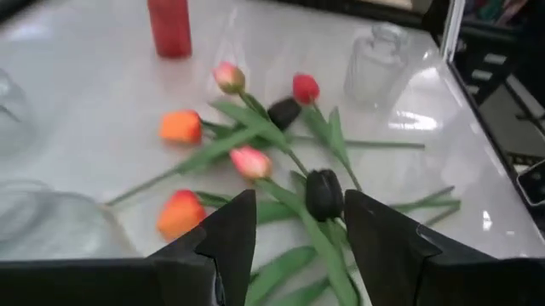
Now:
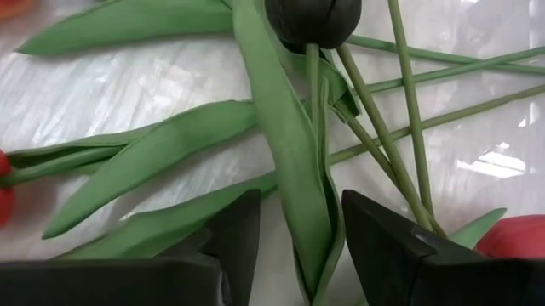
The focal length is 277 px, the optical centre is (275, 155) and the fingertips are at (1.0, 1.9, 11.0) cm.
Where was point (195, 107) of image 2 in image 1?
[279, 253]
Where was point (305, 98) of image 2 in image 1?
[331, 241]
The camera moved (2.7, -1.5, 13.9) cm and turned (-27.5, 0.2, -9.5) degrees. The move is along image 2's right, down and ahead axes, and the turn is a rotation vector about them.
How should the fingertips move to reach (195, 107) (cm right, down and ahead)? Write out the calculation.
In image 1: (279, 253)
Lens distortion: small
Corrected for the turn = (279, 253) rotated by (27.5, -0.2, 9.5) degrees = (273, 116)
Disparity in x = 273 - 195 = 78 px
Pixels from centre = 273 - 275 = -2 px
Depth = (focal length * move right - pixels from centre * move ahead) / disparity = (277 * 2.7 - (-2) * 13.9) / 78 = (747.9 - (-27.8)) / 78 = 775.7 / 78 = 9.9 cm
Right of the camera = (x - centre x) * depth / focal length = (195 - 275) * 9.9 / 277 = -2.9 cm
Down from the camera = (y - centre y) * depth / focal length = (107 - 155) * 9.9 / 277 = -1.7 cm
Offset = (right, down, depth) - fingertips = (-2.9, -1.7, 9.9) - (1.0, 1.9, 11.0) = (-3.9, -3.6, -1.1) cm
Is that point where the fingertips would close? no
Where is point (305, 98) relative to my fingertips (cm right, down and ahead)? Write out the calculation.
In image 1: (331, 241)
Lens distortion: small, but the parallax is too slight for a reliable depth
Estimated depth ≈ 11.4 cm
Right of the camera = (x - centre x) * depth / focal length = (305 - 275) * 11.4 / 277 = 1.2 cm
Down from the camera = (y - centre y) * depth / focal length = (98 - 155) * 11.4 / 277 = -2.3 cm
Offset = (right, down, depth) - fingertips = (1.2, -2.3, 11.4) - (1.0, 1.9, 11.0) = (0.2, -4.2, 0.4) cm
Is that point where the fingertips would close? no
